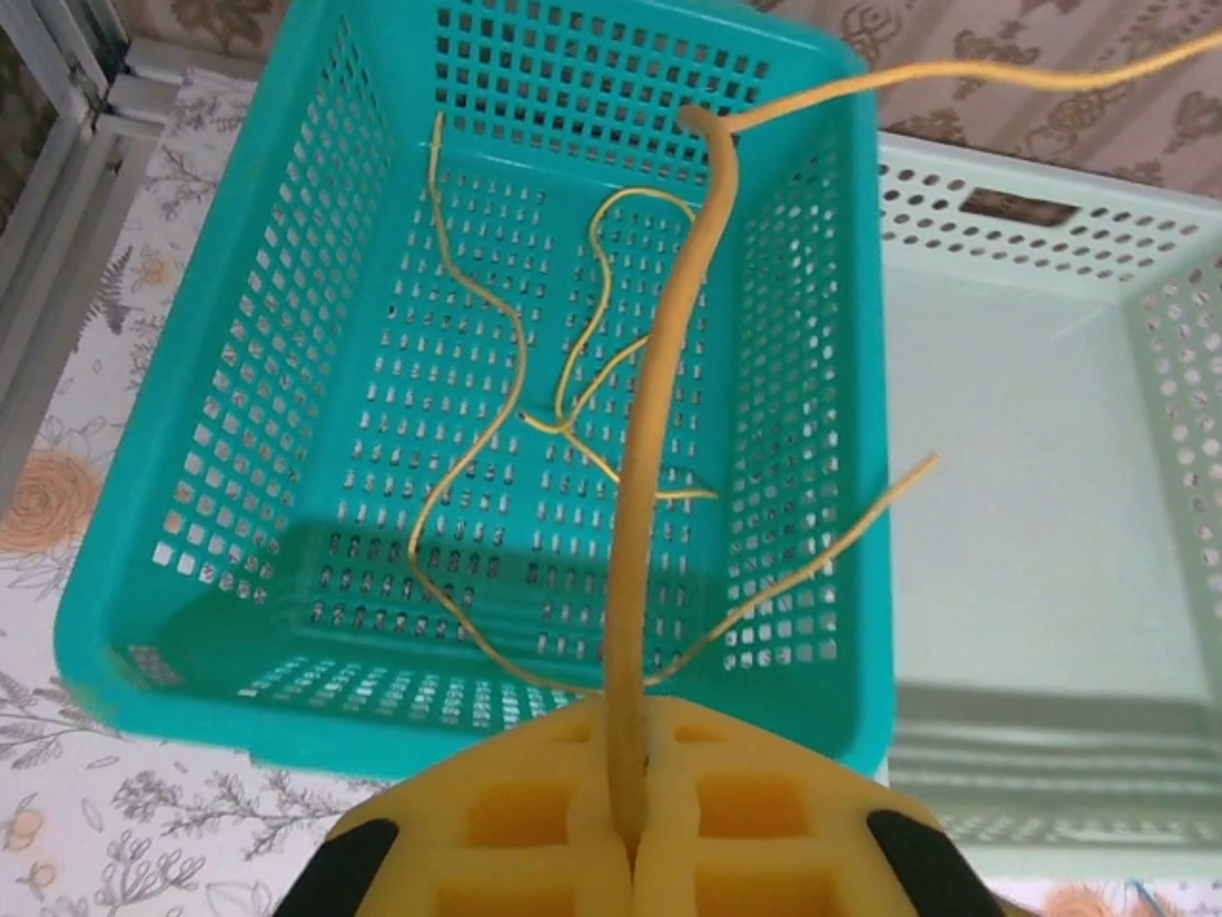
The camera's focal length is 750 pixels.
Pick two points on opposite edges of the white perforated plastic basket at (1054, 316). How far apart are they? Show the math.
Actual span ≈ 35.6 cm
Edges: (1052, 169), (1052, 874)
Span in the image = 874 - 169 = 705 px
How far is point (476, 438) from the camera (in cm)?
36.5
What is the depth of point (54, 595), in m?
0.31
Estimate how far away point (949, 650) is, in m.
0.38
